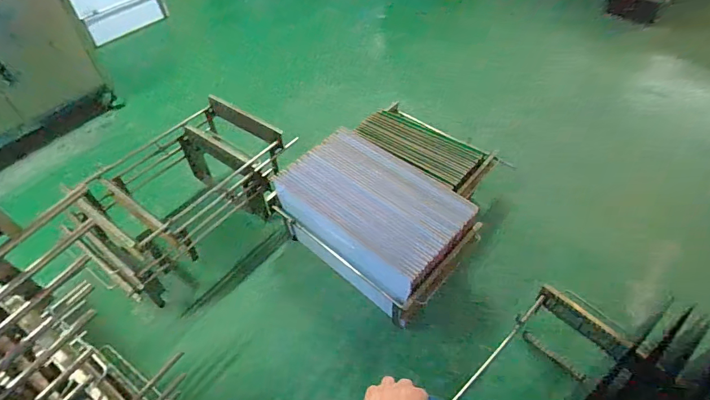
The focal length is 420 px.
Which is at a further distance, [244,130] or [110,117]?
[110,117]

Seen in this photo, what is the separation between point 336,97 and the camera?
2525mm

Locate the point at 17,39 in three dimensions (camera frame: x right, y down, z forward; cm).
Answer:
(-144.5, -68.5, 178.1)

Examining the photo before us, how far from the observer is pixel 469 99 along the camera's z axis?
2099 millimetres

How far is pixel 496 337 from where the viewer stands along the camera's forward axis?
138.5 centimetres

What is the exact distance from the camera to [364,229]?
1.486 metres

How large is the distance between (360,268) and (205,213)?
0.580 metres

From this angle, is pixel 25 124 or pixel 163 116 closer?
pixel 25 124

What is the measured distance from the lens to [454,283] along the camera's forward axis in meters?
1.790

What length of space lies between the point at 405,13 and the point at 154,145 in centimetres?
153.2

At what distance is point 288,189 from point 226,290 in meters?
0.475

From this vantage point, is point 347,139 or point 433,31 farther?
point 433,31

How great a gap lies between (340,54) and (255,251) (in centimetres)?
139.4

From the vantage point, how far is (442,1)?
7.581ft

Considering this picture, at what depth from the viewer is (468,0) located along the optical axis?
7.376ft

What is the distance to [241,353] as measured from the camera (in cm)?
146.5

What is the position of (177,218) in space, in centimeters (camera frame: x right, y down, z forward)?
(-59.1, 6.3, 138.4)

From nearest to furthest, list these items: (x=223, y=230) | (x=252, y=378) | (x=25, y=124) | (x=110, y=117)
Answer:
1. (x=252, y=378)
2. (x=223, y=230)
3. (x=25, y=124)
4. (x=110, y=117)

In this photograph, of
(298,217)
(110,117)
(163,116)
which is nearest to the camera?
(298,217)

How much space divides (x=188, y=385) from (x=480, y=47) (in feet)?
6.798

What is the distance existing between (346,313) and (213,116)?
1.013m

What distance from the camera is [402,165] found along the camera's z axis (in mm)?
1554

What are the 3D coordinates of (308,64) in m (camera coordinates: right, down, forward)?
(-0.287, -0.837, 2.563)
